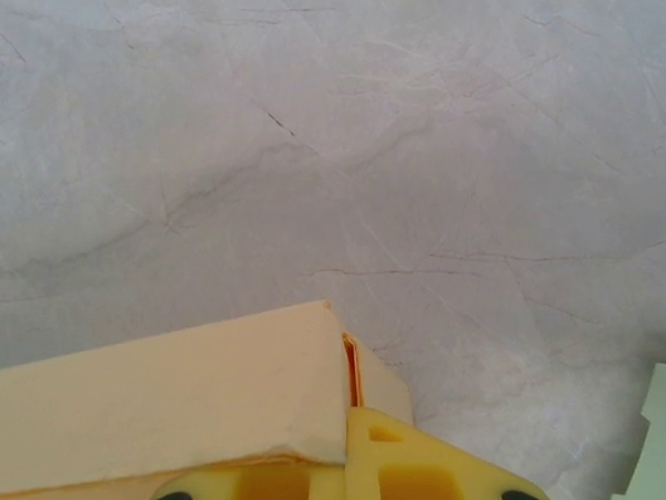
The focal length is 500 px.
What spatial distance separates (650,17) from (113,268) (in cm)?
25.8

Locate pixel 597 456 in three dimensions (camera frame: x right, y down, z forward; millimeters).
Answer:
(94, 74, 174)

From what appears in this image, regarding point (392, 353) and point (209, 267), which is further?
point (209, 267)

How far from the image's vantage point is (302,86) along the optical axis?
228mm

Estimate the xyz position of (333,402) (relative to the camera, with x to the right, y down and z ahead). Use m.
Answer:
(0.000, 0.026, 0.085)

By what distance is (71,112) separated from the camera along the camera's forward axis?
24.9 centimetres

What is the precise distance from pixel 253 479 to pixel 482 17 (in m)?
0.22

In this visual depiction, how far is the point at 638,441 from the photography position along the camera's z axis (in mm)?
173

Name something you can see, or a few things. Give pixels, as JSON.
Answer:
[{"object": "box", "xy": [154, 402]}]

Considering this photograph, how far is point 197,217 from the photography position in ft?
0.73

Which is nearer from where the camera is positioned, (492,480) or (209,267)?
(492,480)

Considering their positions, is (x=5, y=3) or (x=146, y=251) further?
(x=5, y=3)

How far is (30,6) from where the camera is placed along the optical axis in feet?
0.89

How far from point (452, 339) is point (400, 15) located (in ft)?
0.49

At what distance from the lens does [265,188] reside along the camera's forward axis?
221mm

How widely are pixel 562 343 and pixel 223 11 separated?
217mm

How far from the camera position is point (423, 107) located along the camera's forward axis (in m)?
0.21

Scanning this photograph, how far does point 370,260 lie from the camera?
20.5 centimetres
